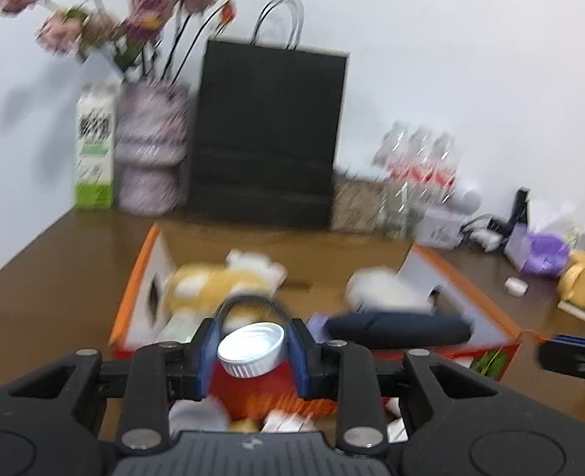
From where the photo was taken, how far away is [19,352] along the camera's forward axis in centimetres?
26.2

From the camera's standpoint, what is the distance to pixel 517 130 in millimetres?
825

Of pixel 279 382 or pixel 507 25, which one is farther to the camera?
pixel 507 25

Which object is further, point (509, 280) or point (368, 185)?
point (368, 185)

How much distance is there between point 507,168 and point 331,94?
0.545m

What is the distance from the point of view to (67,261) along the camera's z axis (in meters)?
0.437

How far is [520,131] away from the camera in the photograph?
0.826m

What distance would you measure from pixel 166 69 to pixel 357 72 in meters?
0.388

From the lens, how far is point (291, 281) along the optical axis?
47.1 centimetres

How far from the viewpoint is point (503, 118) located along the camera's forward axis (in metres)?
0.808

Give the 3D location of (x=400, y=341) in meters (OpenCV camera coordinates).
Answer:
(0.085, 0.080, 0.281)

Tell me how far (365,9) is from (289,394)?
2.444 ft

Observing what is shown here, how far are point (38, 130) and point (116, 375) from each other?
0.807m

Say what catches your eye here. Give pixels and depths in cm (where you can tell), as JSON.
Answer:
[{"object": "white ribbed cap", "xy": [250, 348]}, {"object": "orange box", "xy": [128, 306], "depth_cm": 24.4}]

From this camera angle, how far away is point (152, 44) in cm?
50.9

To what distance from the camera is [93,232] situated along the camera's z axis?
54.2 cm

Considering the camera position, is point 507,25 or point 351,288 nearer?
point 351,288

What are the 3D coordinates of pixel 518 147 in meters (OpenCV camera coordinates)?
(0.594, -0.230, 0.840)
